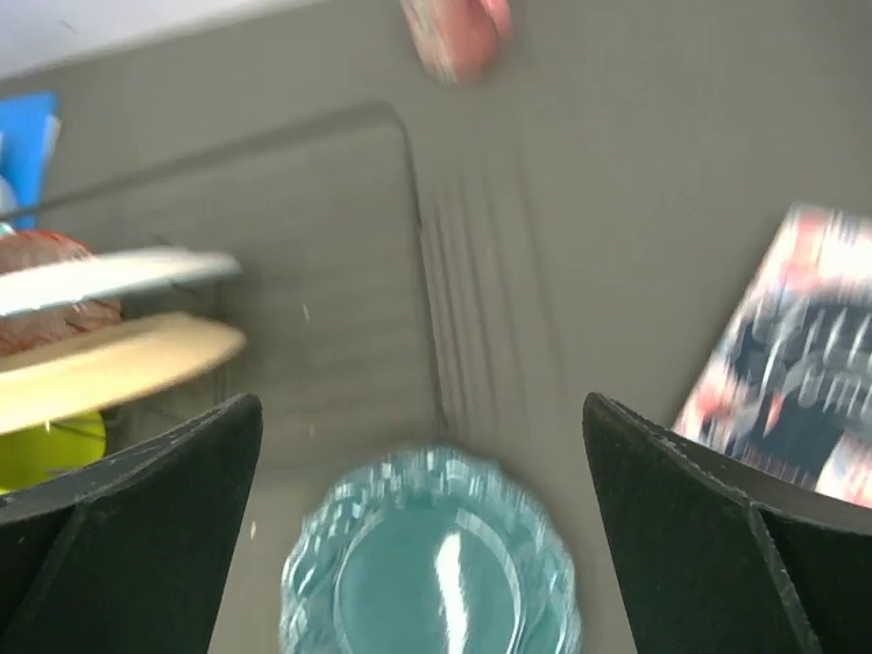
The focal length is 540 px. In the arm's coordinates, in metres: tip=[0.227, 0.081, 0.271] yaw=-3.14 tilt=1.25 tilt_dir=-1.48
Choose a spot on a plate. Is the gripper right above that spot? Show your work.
Plate: at (425, 555)
Spot straight below the gripper: (513, 484)
Gap right in the image ≈ -0.064 m
Gap up in the image ≈ -0.046 m
Image right, in the arm's axes = (cos(yaw), sin(yaw)) = (cos(-3.14), sin(-3.14)) = (-1.000, -0.002)
Image up, in the arm's axes = (-sin(yaw), cos(yaw)) = (0.002, -1.000)
Move = gap right * image right + gap up * image up = -0.064 * (-1.000, -0.002) + (-0.046) * (0.002, -1.000) = (0.064, 0.046) m
Goal = tip + move = (0.227, 0.081) + (0.064, 0.046) = (0.291, 0.127) m
Distance to move = sqrt(0.064^2 + 0.046^2) = 0.079 m
Lined up (within 0.02 m)? 0.079 >= 0.02, so no
